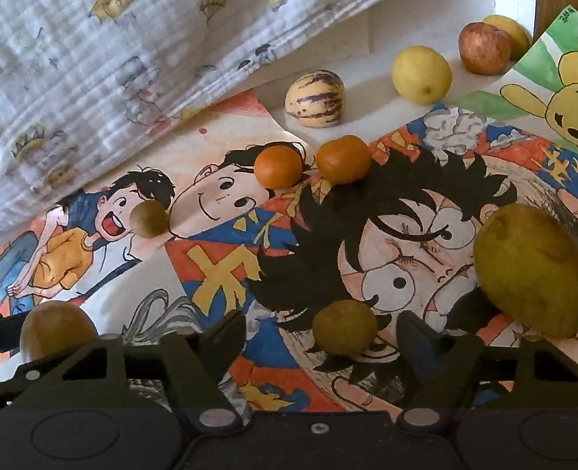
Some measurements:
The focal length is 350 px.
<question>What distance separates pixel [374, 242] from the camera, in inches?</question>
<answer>Approximately 8 inches.</answer>
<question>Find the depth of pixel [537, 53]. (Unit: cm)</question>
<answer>It's 28 centimeters away.</answer>
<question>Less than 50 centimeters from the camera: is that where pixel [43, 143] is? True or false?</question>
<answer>True</answer>
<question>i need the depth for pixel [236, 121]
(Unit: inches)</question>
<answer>Roughly 12 inches.</answer>
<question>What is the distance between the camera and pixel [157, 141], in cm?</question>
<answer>31 centimeters or so.</answer>
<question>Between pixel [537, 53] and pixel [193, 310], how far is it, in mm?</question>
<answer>Best guess: 430 millimeters.</answer>
